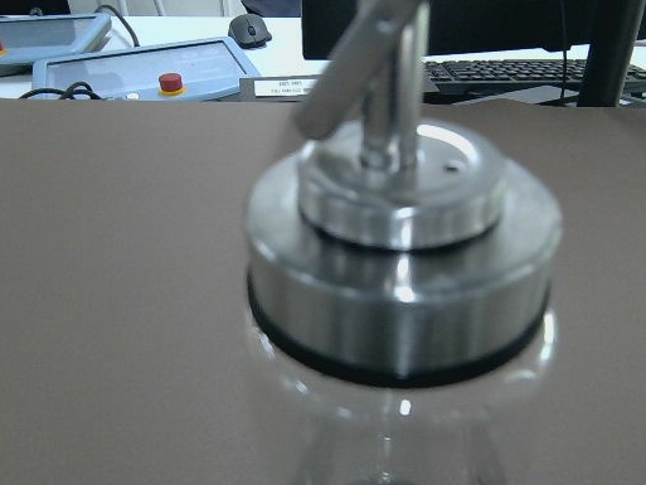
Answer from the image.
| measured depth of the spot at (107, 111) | 541 millimetres. |
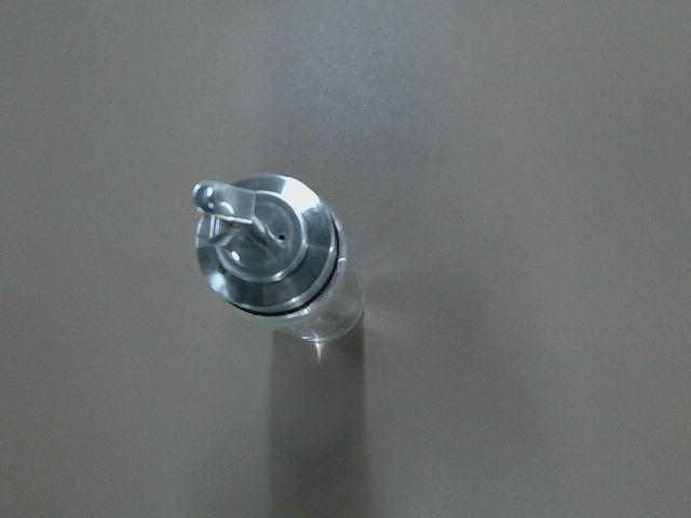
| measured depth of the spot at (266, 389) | 333 millimetres. |
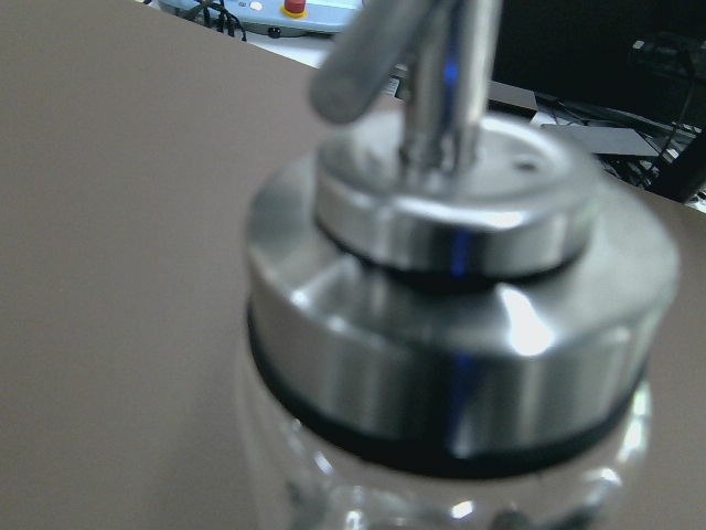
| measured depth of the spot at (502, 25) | 472 millimetres. |
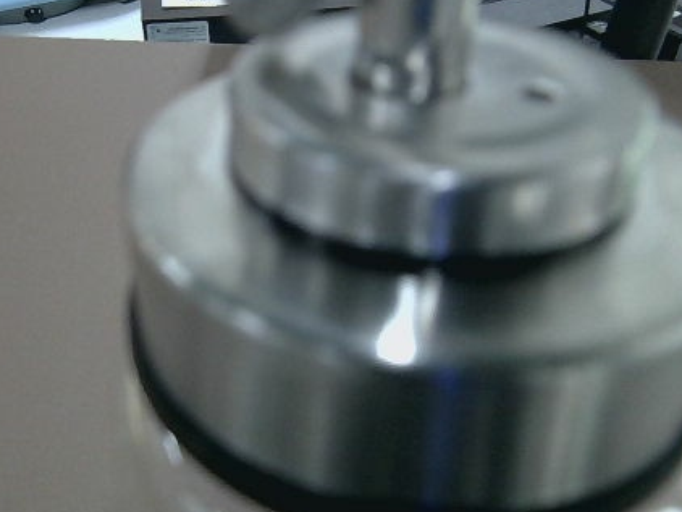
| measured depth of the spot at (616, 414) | 297 millimetres. |
